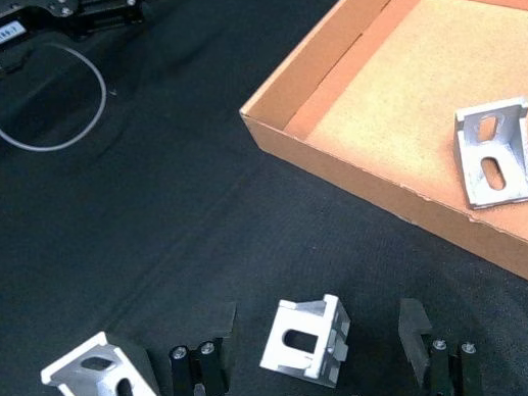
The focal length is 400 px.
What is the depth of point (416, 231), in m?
0.228
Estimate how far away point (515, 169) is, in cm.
22.3
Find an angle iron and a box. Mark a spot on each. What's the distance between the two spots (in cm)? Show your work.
Angle iron: at (305, 339), depth ≈ 21.2 cm
Box: at (372, 174), depth ≈ 21.3 cm
Offset across the image ≈ 9.4 cm
Depth offset = 21.3 - 21.2 = 0.1 cm
Distance = √(offset across the image² + depth offset²) = √(9.4² + 0.1²) = 9.4 cm
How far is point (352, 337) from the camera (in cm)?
20.6
